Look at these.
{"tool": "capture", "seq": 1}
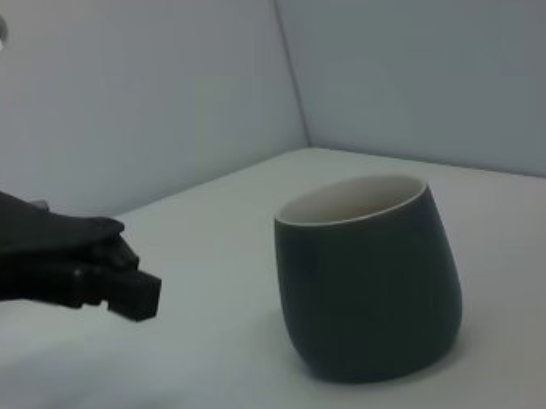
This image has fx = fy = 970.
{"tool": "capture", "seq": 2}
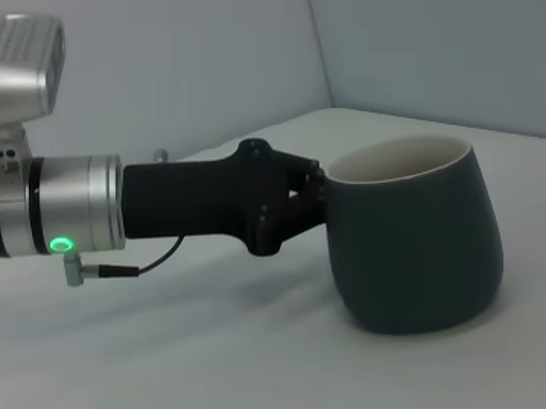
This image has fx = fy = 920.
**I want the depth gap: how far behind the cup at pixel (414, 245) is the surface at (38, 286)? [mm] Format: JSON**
{"value_mm": 209}

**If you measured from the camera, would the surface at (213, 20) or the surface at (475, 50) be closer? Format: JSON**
{"value": "surface at (475, 50)"}

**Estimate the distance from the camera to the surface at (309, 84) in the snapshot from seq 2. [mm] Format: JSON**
{"value_mm": 1005}

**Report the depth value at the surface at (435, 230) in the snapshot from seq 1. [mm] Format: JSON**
{"value_mm": 499}

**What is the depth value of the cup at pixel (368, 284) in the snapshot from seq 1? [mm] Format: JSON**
{"value_mm": 480}

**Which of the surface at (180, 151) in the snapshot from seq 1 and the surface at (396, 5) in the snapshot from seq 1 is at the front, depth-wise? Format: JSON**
{"value": "surface at (396, 5) in the snapshot from seq 1"}

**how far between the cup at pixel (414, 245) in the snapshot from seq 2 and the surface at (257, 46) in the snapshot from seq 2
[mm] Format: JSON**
{"value_mm": 533}

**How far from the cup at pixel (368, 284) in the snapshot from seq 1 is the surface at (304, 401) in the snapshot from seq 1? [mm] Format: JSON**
{"value_mm": 70}

